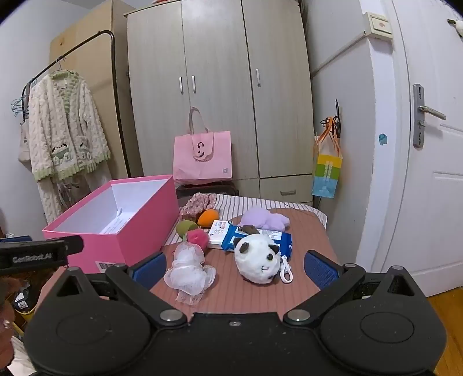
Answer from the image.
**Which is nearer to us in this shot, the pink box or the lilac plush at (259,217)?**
The pink box is in front.

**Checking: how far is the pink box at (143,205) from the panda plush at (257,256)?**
The distance is about 21.6 cm.

